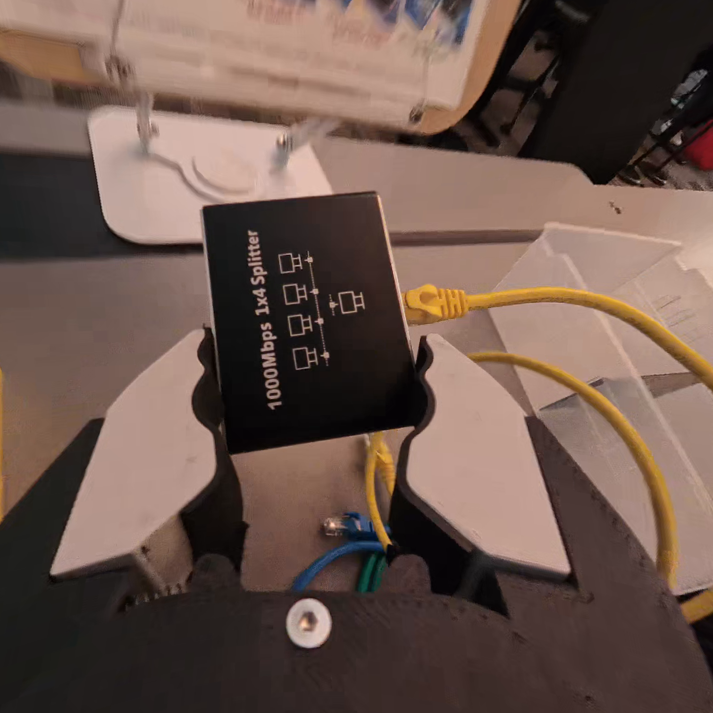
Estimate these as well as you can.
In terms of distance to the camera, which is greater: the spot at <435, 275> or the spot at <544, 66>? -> the spot at <544, 66>
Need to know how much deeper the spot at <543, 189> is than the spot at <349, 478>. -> 14.3 inches
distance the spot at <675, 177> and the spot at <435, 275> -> 158.1 inches
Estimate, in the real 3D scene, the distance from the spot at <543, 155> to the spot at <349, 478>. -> 34.6 inches
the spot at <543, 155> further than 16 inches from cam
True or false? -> true
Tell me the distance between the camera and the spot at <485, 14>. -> 10.8 inches
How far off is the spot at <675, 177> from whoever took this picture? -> 131.3 inches
